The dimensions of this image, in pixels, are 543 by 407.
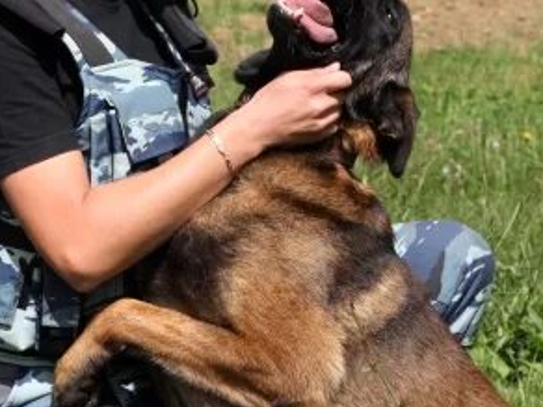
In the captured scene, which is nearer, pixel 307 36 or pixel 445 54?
pixel 307 36

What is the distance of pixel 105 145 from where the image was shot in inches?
109

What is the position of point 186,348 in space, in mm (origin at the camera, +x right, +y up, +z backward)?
(-161, -277, -2572)

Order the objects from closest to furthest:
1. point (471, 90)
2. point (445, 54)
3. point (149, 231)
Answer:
point (149, 231)
point (471, 90)
point (445, 54)

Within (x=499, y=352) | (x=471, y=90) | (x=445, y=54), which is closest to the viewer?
(x=499, y=352)

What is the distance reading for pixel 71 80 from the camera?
2.71 metres

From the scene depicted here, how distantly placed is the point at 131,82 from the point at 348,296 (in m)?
0.62

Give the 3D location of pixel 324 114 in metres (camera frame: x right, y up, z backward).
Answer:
(0.11, 0.19, -2.81)

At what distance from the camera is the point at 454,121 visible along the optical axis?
265 inches

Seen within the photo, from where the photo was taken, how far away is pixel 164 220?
2595 millimetres

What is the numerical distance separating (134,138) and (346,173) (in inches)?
18.5

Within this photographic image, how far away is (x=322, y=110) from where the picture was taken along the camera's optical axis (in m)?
2.80

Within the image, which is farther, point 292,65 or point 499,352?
point 499,352

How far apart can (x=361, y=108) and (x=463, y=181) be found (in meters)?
2.44

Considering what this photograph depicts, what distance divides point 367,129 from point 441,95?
475 cm

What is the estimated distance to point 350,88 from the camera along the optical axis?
2907 mm

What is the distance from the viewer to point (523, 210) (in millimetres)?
4838

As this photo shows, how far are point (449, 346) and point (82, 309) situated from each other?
30.2 inches

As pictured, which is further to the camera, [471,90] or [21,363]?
[471,90]

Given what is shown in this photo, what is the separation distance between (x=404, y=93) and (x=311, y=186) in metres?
0.32

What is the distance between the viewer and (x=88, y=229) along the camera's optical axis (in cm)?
255

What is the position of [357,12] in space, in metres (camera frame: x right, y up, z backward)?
(0.19, 0.41, -2.91)

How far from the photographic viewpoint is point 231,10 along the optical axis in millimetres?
13101
